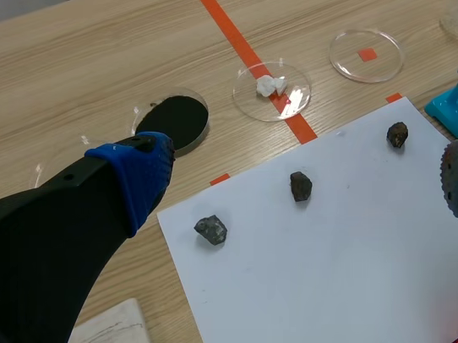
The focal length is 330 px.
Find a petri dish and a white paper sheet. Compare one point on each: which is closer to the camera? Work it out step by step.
Petri dish: at (365, 55), depth ≈ 41.7 cm
White paper sheet: at (369, 262), depth ≈ 28.7 cm
Compare the depths: 28.7 < 41.7
Closer: white paper sheet
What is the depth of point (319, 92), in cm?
38.8
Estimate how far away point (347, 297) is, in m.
0.273
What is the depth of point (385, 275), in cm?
28.1
